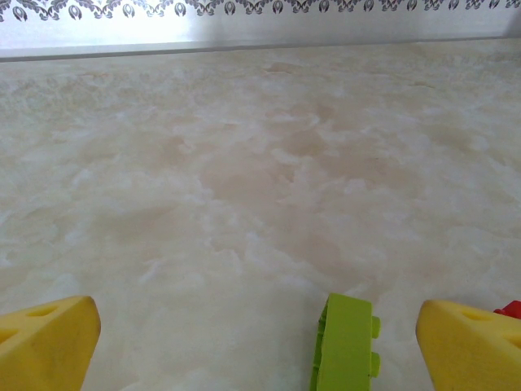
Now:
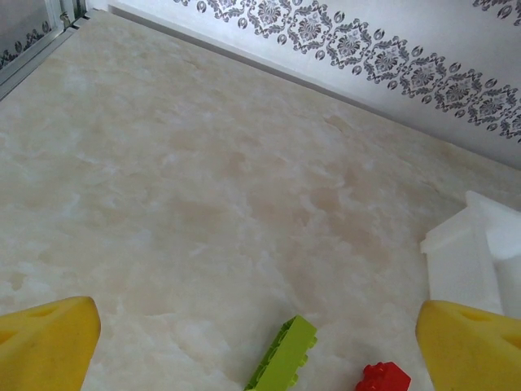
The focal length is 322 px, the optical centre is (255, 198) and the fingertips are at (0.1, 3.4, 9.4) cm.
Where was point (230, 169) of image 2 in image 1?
[169, 158]
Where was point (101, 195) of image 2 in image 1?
out of view
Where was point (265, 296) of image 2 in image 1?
[275, 292]
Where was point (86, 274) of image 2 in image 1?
out of view
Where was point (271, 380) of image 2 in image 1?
out of view
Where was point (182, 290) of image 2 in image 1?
[142, 338]
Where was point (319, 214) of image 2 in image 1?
[305, 162]
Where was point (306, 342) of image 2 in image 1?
[365, 328]
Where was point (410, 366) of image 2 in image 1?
out of view
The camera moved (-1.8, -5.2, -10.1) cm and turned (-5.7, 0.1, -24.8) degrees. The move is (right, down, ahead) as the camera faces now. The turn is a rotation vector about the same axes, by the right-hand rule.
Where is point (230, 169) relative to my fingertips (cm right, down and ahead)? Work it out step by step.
In image 1: (169, 158)
Lens distortion: small
With the camera's turn undone = (169, 158) rotated by (5.7, -0.1, 24.8) degrees = (199, 92)
Disparity in y = 92 - 169 = -77 px
Pixels from centre = 92 - 198 = -106 px
Depth = (focal length × move down - pixels from centre × move ahead) / disparity = (322 × (-5.2) - (-106) × (-10.1)) / (-77) = (-1674.4 - 1070.6) / (-77) = -2745 / (-77) = 35.6 cm
Right of the camera = (x - centre x) × depth / focal length = (230 - 255) × 35.6 / 322 = -2.8 cm
Down from the camera = (y - centre y) × depth / focal length = (169 - 198) × 35.6 / 322 = -3.2 cm
Offset = (right, down, depth) - fingertips = (-2.8, -3.2, 35.6) - (0.1, 3.4, 9.4) = (-2.9, -6.6, 26.2) cm
Would the fingertips close on that exact spot? no
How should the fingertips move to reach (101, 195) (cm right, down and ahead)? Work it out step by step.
In image 1: out of view, so can't triangulate
Depth by eye ≈ 29.2 cm
Right of the camera = (x - centre x) × depth / focal length = (101 - 255) × 29.2 / 322 = -14.0 cm
Down from the camera = (y - centre y) × depth / focal length = (195 - 198) × 29.2 / 322 = -0.3 cm
Offset = (right, down, depth) - fingertips = (-14.0, -0.3, 29.2) - (0.1, 3.4, 9.4) = (-14.1, -3.7, 19.8) cm
Would the fingertips close on that exact spot? no
